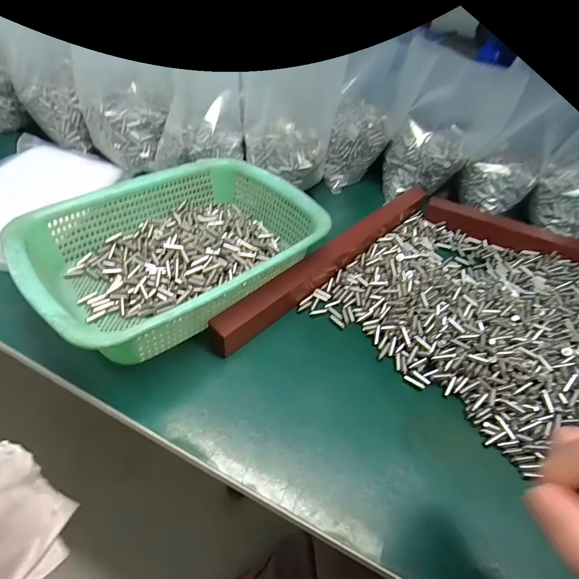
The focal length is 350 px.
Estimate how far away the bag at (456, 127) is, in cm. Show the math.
Edges: (442, 44), (388, 202)
Real size: about 25.9 cm
Size in the image = sqrt((442 - 388)^2 + (202 - 44)^2) = 167 px
Distance from the camera = focal length * real size / size in the image = 350 * 25.9 / 167 = 54.3 cm
